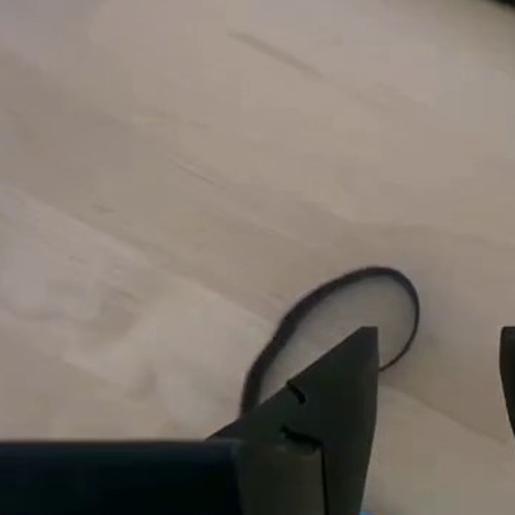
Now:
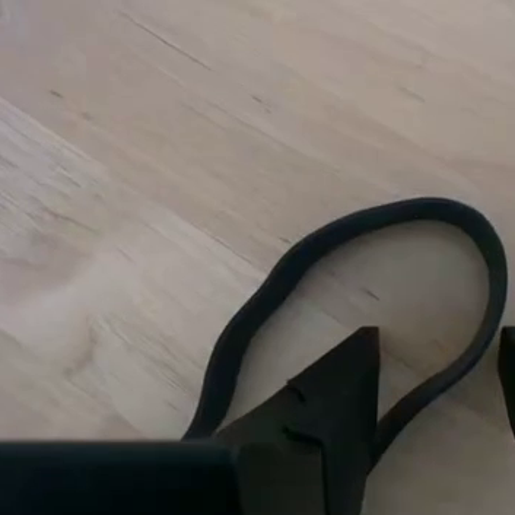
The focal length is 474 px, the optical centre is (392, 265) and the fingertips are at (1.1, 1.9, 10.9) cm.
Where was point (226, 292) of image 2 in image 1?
[244, 337]
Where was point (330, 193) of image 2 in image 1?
[311, 264]
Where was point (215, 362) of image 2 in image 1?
[245, 386]
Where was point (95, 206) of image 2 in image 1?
[142, 284]
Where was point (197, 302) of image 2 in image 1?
[225, 345]
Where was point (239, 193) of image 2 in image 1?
[246, 267]
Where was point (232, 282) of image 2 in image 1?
[248, 330]
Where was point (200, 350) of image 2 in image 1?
[235, 380]
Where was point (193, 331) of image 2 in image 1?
[227, 367]
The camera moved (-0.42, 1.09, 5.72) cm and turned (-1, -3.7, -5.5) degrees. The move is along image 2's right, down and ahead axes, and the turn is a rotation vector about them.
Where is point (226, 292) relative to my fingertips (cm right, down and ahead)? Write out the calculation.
Match in image 1: (244, 337)
Lens distortion: small
Corrected for the turn = (244, 337) rotated by (1, 3.7, 5.5) degrees = (272, 315)
Disparity in x = 272 - 226 = 46 px
Pixels from centre = 272 - 392 = -120 px
Depth = (focal length × move right - pixels from centre × move ahead) / disparity = (474 × (-0.42) - (-120) × 5.72) / 46 = (-199.08 - (-686.4)) / 46 = 487.32 / 46 = 10.6 cm
Right of the camera = (x - centre x) × depth / focal length = (226 - 392) × 10.6 / 474 = -3.7 cm
Down from the camera = (y - centre y) × depth / focal length = (292 - 265) × 10.6 / 474 = 0.6 cm
From the fingertips = (right, down, depth) - fingertips = (-3.7, 0.6, 10.6) - (1.1, 1.9, 10.9) = (-4.8, -1.3, -0.3) cm
If I closed now, would that point be between the fingertips? maybe
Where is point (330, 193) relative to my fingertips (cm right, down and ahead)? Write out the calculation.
Match in image 1: (311, 264)
Lens distortion: small
Corrected for the turn = (311, 264) rotated by (1, 3.7, 5.5) degrees = (343, 250)
Disparity in y = 250 - 193 = 57 px
Pixels from centre = 250 - 265 = -15 px
Depth = (focal length × move down - pixels from centre × move ahead) / disparity = (474 × 1.09 - (-15) × 5.72) / 57 = (516.66 - (-85.8)) / 57 = 602.46 / 57 = 10.6 cm
Right of the camera = (x - centre x) × depth / focal length = (330 - 392) × 10.6 / 474 = -1.4 cm
Down from the camera = (y - centre y) × depth / focal length = (193 - 265) × 10.6 / 474 = -1.6 cm
From the fingertips = (right, down, depth) - fingertips = (-1.4, -1.6, 10.6) - (1.1, 1.9, 10.9) = (-2.5, -3.5, -0.3) cm
If I closed now, would that point be between the fingertips? no
